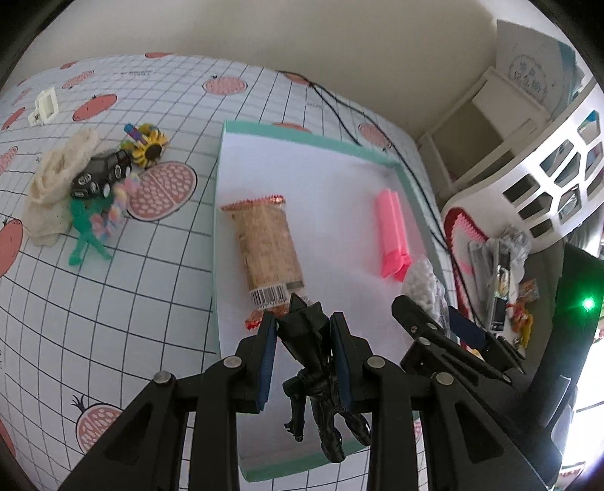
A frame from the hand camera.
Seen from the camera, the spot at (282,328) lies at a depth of 4.4 in.
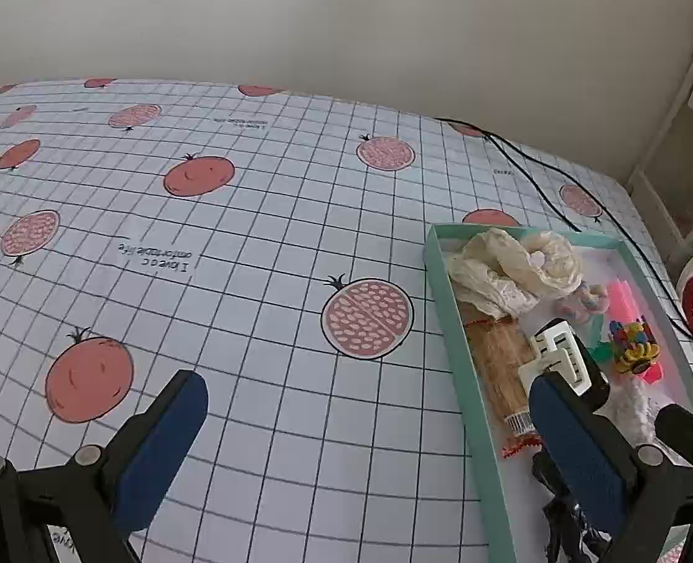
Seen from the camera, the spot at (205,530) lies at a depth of 6.6 in.
